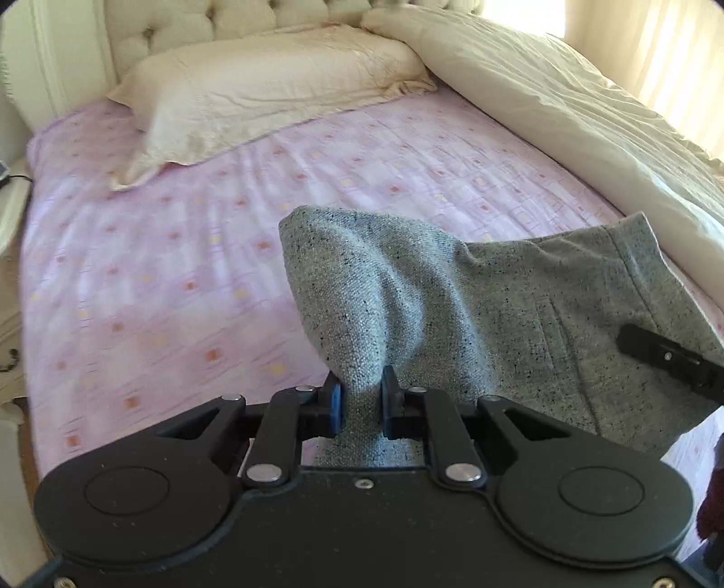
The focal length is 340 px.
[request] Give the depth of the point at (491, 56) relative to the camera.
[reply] The range from the camera to the point at (491, 56) is 56.5 centimeters.
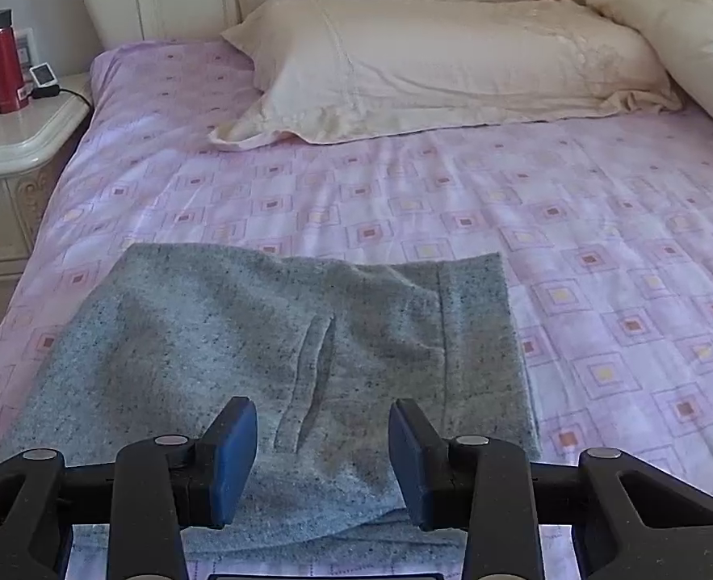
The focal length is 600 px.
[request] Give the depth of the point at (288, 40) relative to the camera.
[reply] The range from the camera to the point at (288, 40) is 70.0 centimeters.
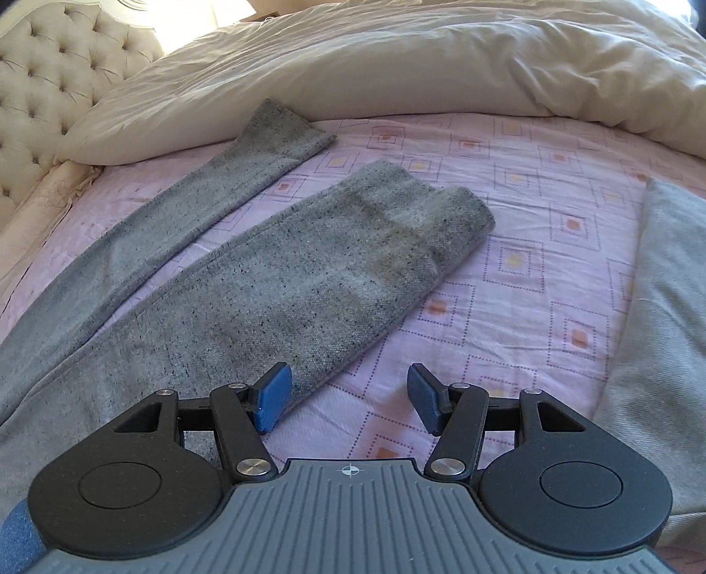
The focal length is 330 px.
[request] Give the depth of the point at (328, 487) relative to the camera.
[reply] The range from the camera to the point at (328, 487) is 5.2 centimeters.
